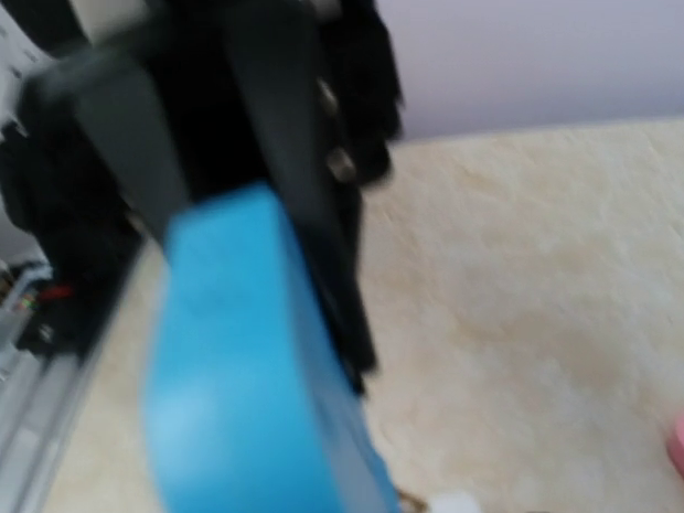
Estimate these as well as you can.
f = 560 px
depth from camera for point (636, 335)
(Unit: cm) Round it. 33
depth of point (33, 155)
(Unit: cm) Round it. 36
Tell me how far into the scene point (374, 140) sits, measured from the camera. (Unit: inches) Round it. 6
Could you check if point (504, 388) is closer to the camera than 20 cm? Nope
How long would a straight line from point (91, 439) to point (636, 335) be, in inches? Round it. 14
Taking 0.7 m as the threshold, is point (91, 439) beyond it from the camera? Nope
